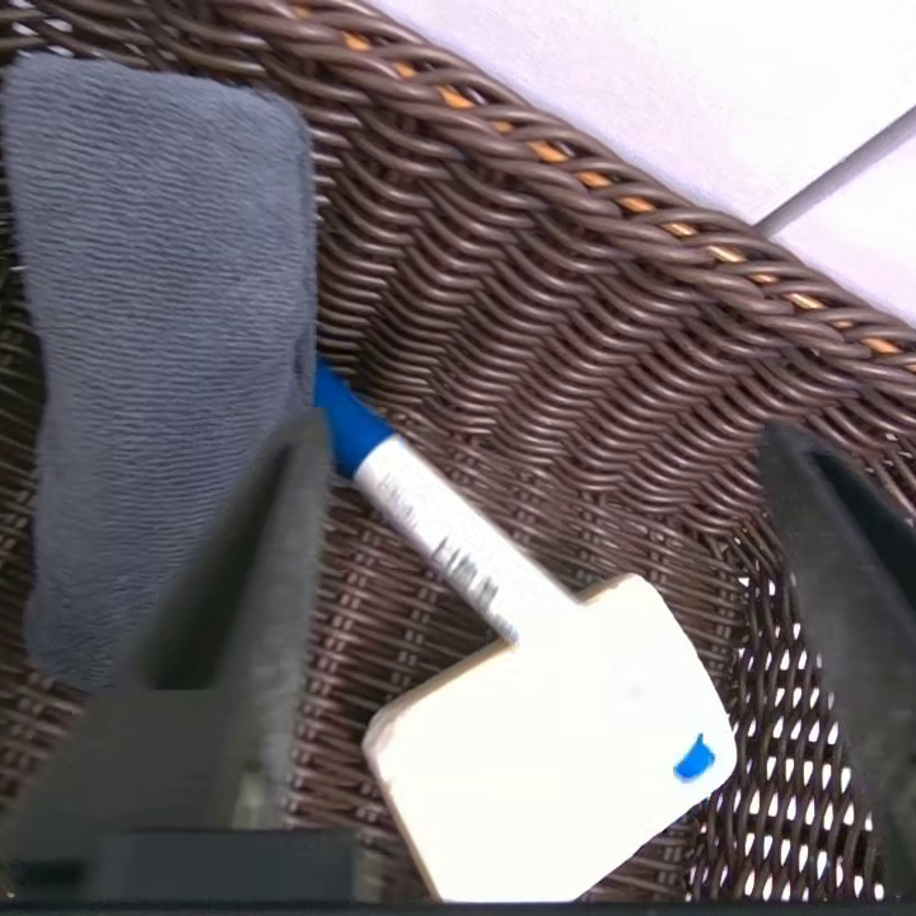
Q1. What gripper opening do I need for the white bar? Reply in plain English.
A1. Measured across, the white bar comes to 3.5 in.

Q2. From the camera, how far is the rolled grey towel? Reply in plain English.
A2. The camera sees the rolled grey towel at a depth of 5.9 in.

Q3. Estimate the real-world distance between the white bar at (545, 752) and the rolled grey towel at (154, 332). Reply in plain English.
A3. The distance from the white bar to the rolled grey towel is 5.3 in.

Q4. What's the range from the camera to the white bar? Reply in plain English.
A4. As far as I can tell, the white bar is 8.1 in from the camera.

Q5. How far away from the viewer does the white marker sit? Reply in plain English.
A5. As far as I can tell, the white marker is 8.4 in from the camera.

